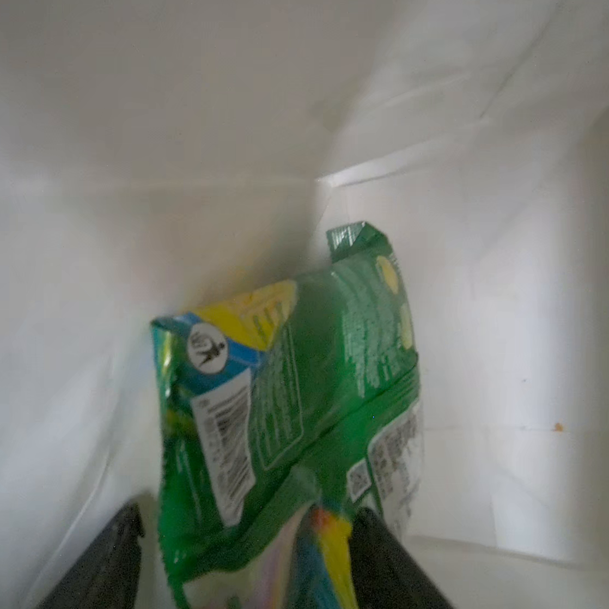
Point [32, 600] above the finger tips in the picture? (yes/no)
no

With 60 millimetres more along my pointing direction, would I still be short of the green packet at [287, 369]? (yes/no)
no

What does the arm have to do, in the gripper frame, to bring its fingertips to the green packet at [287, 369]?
10 millimetres to the right, then 24 millimetres up, then 30 millimetres forward

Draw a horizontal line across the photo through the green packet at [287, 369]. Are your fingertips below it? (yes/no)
yes

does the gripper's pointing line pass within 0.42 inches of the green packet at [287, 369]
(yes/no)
no

